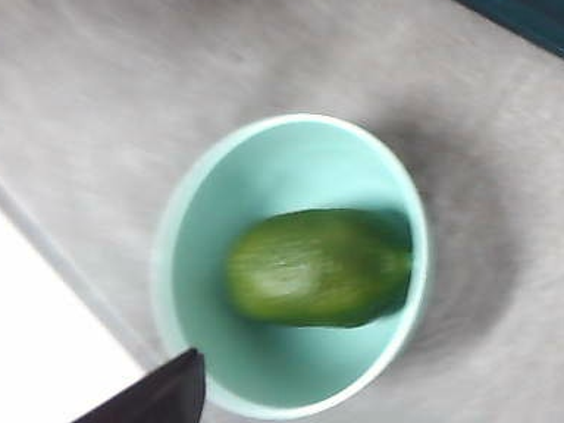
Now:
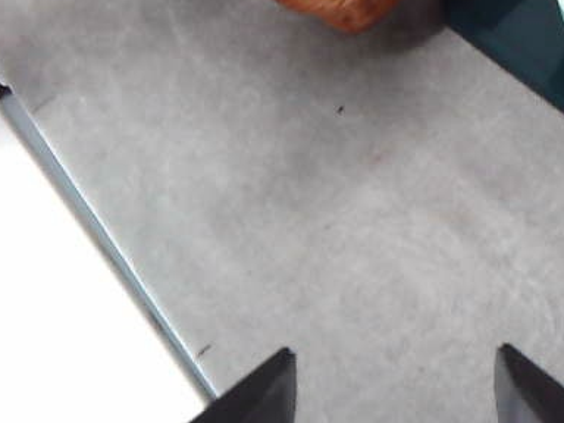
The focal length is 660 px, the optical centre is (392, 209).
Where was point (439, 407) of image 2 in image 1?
hidden
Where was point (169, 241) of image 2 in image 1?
[103, 239]
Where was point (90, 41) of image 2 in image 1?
out of view
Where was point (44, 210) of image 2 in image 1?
out of view
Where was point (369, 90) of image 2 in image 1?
[261, 29]
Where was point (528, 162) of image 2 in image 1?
[436, 77]
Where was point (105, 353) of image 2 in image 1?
[69, 362]
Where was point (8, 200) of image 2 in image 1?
out of view
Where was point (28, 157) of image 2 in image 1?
out of view
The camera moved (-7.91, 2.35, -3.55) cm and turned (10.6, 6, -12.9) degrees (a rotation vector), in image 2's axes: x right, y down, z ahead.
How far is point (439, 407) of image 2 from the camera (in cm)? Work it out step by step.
In image 1: hidden, so can't triangulate
Depth by eye ~ 31.4 cm
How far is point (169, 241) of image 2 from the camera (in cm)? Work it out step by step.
In image 1: (103, 239)
Lens distortion: small
Without the rotation = (103, 239) rotated by (-10.6, -6, 12.9) degrees = (-3, 289)
Shift in x = -3 - 169 = -172 px
Pixels from centre = -3 - 392 = -395 px
Depth = (focal length * move right - pixels from centre * move ahead) / shift = (660 * (-7.91) - (-395) * (-3.55)) / (-172) = (-5220.6 - 1402.25) / (-172) = -6622.85 / (-172) = 38.5 cm
